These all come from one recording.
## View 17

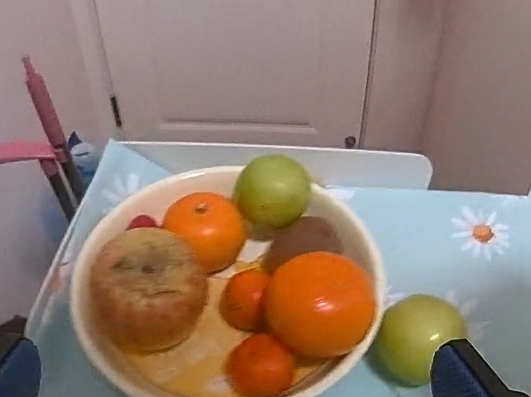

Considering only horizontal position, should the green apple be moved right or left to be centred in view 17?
Left
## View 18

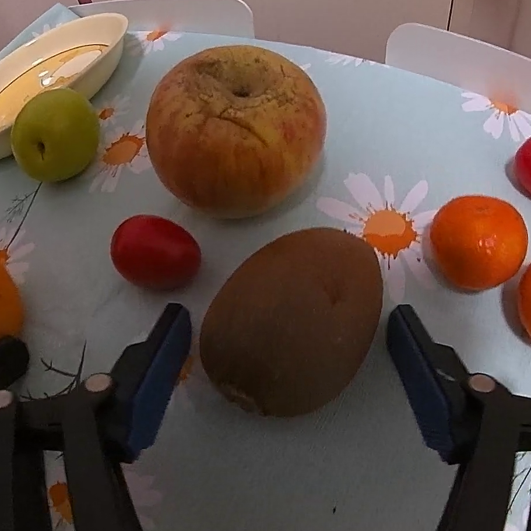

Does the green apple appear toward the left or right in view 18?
Left
